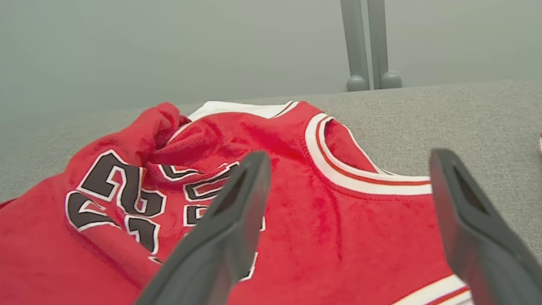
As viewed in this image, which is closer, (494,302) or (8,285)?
(494,302)

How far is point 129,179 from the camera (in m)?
0.34

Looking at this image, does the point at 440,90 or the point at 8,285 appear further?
the point at 440,90

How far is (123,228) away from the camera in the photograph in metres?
0.29

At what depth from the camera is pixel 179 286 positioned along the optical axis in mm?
73

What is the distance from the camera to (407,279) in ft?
0.76

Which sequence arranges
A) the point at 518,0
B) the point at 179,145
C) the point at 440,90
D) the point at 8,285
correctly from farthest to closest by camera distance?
the point at 518,0 → the point at 440,90 → the point at 179,145 → the point at 8,285

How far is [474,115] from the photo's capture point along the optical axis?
0.37 m

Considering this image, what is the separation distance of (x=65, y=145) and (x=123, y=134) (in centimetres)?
16.6

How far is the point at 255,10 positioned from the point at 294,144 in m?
0.47

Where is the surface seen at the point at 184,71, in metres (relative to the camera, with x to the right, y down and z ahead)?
(-0.174, -0.167, 0.853)

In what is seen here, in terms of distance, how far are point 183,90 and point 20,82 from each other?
0.37 m

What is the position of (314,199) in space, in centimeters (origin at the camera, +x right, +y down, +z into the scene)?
(3.2, 3.5, 29.9)

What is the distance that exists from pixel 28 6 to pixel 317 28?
57.3cm

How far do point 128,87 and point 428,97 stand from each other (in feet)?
2.24

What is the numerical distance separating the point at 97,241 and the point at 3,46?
81.2 centimetres

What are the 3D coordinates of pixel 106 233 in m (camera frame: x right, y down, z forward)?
(-0.109, 0.054, 0.292)

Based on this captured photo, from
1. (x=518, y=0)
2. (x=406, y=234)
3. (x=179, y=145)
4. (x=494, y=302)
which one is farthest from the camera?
(x=518, y=0)

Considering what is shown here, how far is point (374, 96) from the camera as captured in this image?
0.46 m

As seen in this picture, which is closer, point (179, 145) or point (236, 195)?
point (236, 195)

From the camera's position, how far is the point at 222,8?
75.9cm

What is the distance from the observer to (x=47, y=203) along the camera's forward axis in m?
0.38

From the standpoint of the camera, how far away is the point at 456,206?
8.2 centimetres
